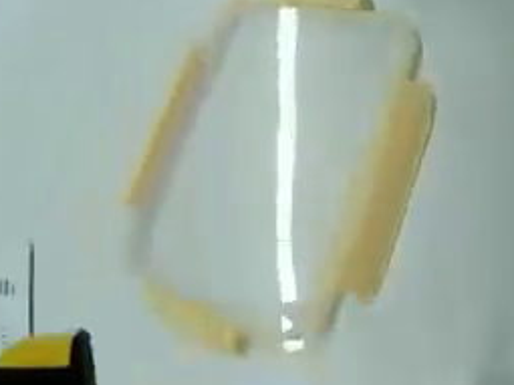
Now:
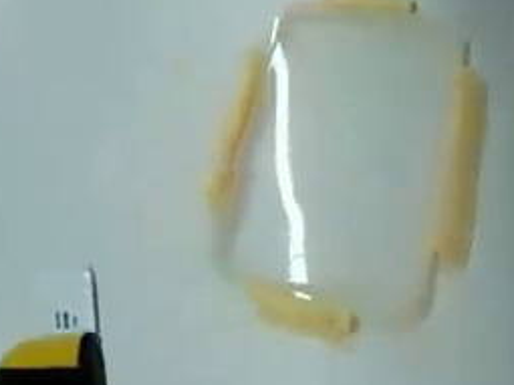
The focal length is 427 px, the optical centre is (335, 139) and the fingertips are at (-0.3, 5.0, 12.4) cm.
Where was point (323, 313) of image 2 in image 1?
[220, 327]
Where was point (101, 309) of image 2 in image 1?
[36, 283]
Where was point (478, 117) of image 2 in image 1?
[415, 130]
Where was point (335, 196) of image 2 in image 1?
[247, 206]
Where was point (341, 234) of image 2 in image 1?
[248, 247]
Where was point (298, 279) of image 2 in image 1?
[199, 290]
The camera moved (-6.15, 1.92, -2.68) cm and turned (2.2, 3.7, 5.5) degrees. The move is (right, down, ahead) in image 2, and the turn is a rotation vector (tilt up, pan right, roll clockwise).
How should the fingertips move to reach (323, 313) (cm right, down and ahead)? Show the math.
Same point in image 1: (220, 327)
Lens distortion: too large to triangulate
Estimated depth ≈ 23.5 cm
Right of the camera ≈ -0.7 cm
Down from the camera ≈ 10.2 cm
From the fingertips = (right, down, depth) - fingertips = (-0.7, 10.2, 23.5) - (-0.3, 5.0, 12.4) = (-0.4, 5.2, 11.1) cm
Between the fingers? no
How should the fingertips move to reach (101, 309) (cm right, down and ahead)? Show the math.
Same point in image 1: (36, 283)
Lens distortion: too large to triangulate
Estimated depth ≈ 25.9 cm
Right of the camera ≈ -17.0 cm
Down from the camera ≈ 12.4 cm
From the fingertips = (right, down, depth) - fingertips = (-17.0, 12.4, 25.9) - (-0.3, 5.0, 12.4) = (-16.7, 7.4, 13.5) cm
Between the fingers? no
